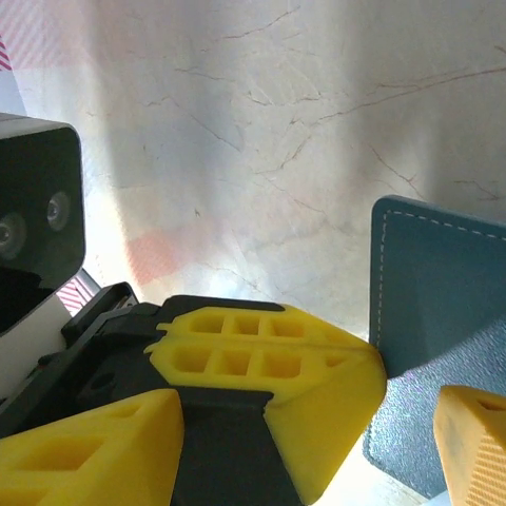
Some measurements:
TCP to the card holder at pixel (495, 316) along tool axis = 14 millimetres
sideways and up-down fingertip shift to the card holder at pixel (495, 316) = right by 45 millimetres, then up by 16 millimetres
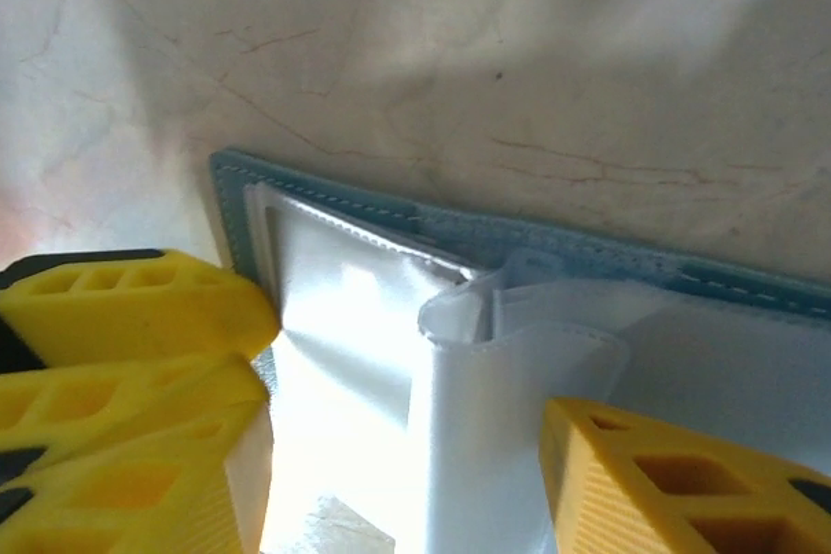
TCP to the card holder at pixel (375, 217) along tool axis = 28 millimetres
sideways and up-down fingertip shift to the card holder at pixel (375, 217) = left by 6 millimetres, then up by 27 millimetres
